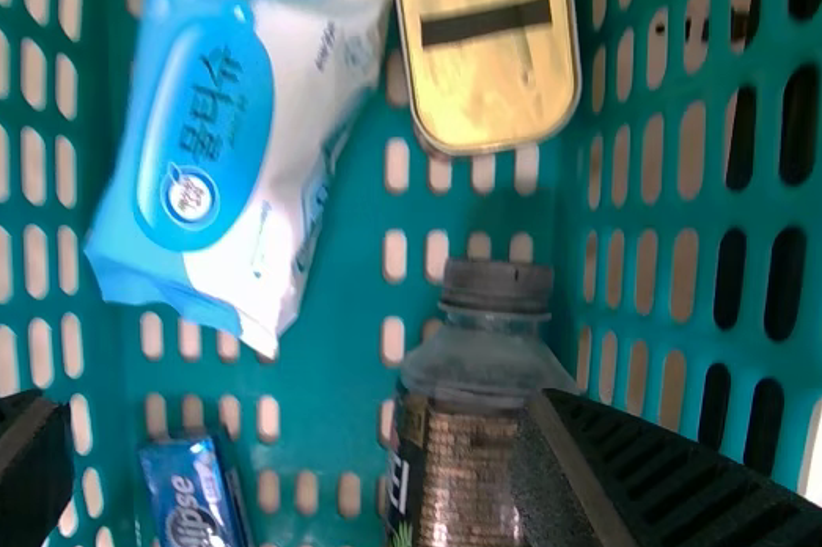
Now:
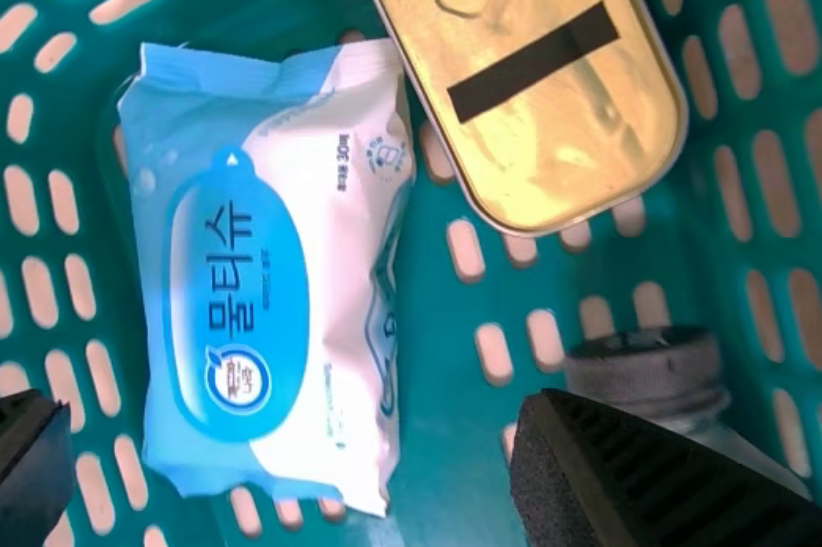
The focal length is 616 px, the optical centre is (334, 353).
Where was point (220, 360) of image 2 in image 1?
[179, 176]
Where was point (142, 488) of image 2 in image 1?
[73, 277]
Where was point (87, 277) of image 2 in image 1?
[73, 81]
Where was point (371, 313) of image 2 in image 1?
[311, 178]
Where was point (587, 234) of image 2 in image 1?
[491, 182]
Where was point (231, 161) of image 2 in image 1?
[238, 12]
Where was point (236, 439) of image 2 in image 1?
[172, 248]
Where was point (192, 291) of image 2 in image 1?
[173, 111]
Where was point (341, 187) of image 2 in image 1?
[319, 65]
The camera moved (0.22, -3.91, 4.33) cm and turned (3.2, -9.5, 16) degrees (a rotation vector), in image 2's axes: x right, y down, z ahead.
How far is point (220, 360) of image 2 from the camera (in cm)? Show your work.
In image 1: (179, 176)
Lens distortion: small
Corrected for the turn = (179, 176) rotated by (-3.2, 9.5, -16) degrees = (248, 251)
Shift in y = 251 - 360 = -109 px
Pixels from centre = 251 - 353 = -102 px
Depth = (focal length · move down - pixels from centre · move ahead) / shift = (616 · (-3.91) - (-102) · 4.33) / (-109) = (-2408.56 - (-441.66)) / (-109) = -1966.9 / (-109) = 18.0 cm
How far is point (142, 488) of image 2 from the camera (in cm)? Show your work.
In image 1: (73, 277)
Lens distortion: small
Corrected for the turn = (73, 277) rotated by (-3.2, 9.5, -16) degrees = (180, 371)
Shift in y = 371 - 488 = -117 px
Pixels from centre = 371 - 353 = 18 px
Depth = (focal length · move down - pixels from centre · move ahead) / shift = (616 · (-3.91) - 18 · 4.33) / (-117) = (-2408.56 - 77.94) / (-117) = -2486.5 / (-117) = 21.3 cm
